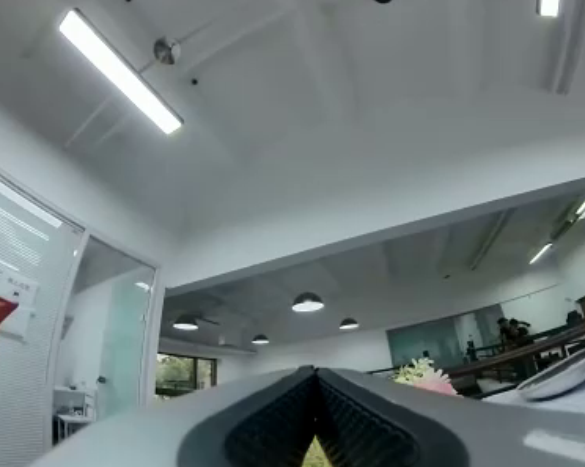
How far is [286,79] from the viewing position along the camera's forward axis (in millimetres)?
2392

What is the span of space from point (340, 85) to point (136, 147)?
8.492ft

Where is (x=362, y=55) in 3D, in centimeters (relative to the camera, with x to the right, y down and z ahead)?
(70.4, -191.0, 217.0)

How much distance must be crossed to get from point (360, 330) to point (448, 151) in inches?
238.36

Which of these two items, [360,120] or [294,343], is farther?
[294,343]

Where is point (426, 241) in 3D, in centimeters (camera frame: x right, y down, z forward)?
(309.0, 14.3, 497.1)

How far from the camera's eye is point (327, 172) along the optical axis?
2.577m

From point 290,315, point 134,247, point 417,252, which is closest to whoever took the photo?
point 134,247

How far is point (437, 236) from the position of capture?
189.80 inches

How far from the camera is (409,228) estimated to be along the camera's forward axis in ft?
6.429

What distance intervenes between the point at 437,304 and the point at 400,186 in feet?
18.634

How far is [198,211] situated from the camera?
3335 mm

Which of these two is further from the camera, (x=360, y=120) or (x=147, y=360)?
(x=360, y=120)

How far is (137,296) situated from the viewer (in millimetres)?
2528

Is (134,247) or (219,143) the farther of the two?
(219,143)

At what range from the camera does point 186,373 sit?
635.1cm

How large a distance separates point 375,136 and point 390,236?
4.112ft

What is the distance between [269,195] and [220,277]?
1.100 meters

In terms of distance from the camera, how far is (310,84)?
244.9cm

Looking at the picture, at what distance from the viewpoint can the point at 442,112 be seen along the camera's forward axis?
91.18 inches

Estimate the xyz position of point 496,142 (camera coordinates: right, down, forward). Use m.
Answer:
(2.029, -0.978, 1.863)

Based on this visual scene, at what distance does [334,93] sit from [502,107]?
1991 mm

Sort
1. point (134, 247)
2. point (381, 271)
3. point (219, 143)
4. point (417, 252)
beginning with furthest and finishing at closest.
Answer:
point (381, 271) > point (417, 252) > point (219, 143) > point (134, 247)
